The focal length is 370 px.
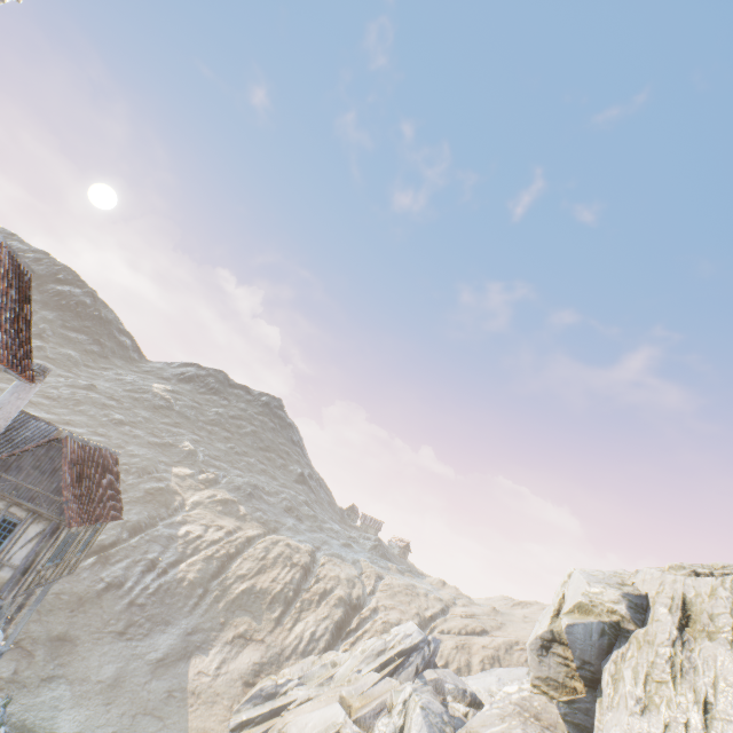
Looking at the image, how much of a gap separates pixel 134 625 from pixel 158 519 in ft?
55.9

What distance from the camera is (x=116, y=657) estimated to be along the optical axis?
2909 centimetres

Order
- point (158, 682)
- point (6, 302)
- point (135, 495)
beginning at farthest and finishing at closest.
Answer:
point (135, 495) > point (158, 682) > point (6, 302)

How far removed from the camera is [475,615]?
5425 cm

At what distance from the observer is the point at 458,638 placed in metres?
43.4

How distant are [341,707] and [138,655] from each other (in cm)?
1731

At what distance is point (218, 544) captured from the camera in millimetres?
48375

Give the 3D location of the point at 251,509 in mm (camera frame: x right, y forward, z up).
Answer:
(-20120, 64062, -24924)

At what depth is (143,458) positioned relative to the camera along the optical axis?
196 feet

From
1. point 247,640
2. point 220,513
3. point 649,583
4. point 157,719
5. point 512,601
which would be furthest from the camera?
point 512,601

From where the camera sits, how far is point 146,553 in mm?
40188

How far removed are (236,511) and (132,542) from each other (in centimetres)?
2068

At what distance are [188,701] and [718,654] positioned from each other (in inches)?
1344

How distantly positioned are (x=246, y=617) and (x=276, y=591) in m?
5.36

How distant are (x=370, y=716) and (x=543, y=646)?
1305 cm

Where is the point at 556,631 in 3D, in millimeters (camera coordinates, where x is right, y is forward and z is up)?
(12744, 24641, -17826)

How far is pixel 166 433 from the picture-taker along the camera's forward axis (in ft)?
248

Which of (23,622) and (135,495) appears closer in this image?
(23,622)

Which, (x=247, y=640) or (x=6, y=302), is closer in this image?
(x=6, y=302)

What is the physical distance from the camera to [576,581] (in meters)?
26.2

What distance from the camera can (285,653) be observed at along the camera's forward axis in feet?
118

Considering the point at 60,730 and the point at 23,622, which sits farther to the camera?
the point at 60,730

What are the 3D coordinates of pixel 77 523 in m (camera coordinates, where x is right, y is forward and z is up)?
(-12.17, 15.42, -6.63)
